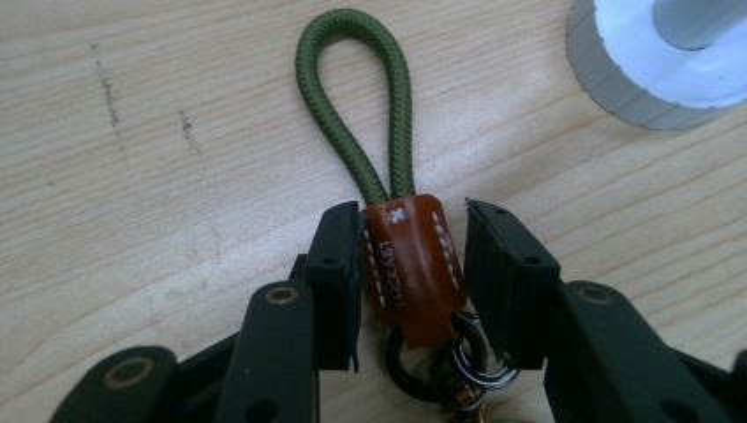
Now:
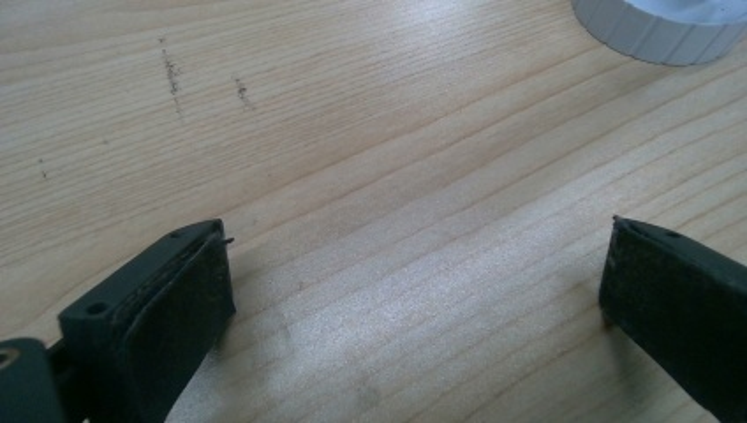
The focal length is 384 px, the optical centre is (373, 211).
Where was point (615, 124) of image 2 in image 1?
[568, 198]
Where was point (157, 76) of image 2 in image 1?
[95, 100]
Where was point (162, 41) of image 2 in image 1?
[95, 48]
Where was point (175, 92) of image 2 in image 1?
[116, 124]
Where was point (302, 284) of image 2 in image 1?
hidden
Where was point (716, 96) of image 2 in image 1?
[680, 170]
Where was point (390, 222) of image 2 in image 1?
hidden
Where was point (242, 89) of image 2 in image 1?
[187, 124]
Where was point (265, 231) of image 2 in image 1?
[214, 295]
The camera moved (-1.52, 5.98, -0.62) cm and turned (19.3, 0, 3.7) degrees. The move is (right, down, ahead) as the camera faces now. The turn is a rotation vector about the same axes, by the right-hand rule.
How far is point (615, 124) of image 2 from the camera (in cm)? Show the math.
In image 1: (568, 198)
Lens distortion: small
Corrected for the turn = (568, 198) rotated by (-19.3, 0, -3.7) degrees = (579, 317)
Disparity in y = 317 - 124 = 193 px
Pixels from centre = 317 - 211 = 106 px
Depth = (focal length × move down - pixels from centre × move ahead) / disparity = (384 × 5.98 - 106 × (-0.62)) / 193 = (2296.32 - (-65.72)) / 193 = 2362.04 / 193 = 12.2 cm
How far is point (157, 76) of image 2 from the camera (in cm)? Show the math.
In image 1: (95, 100)
Lens distortion: small
Corrected for the turn = (95, 100) rotated by (-19.3, 0, -3.7) degrees = (101, 250)
Disparity in y = 250 - 76 = 174 px
Pixels from centre = 250 - 211 = 39 px
Depth = (focal length × move down - pixels from centre × move ahead) / disparity = (384 × 5.98 - 39 × (-0.62)) / 174 = (2296.32 - (-24.18)) / 174 = 2320.5 / 174 = 13.3 cm
